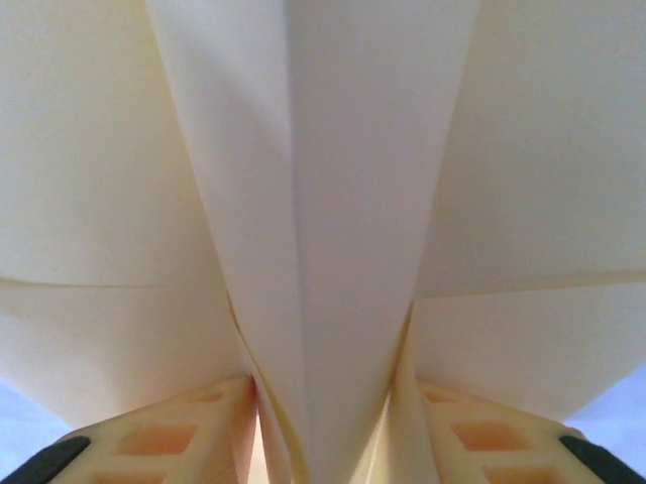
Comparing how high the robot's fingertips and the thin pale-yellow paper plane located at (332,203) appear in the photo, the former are lower.
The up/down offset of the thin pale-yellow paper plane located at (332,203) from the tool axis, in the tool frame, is 0.046 meters up.
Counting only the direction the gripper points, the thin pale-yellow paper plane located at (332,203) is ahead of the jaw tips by 0.007 meters.
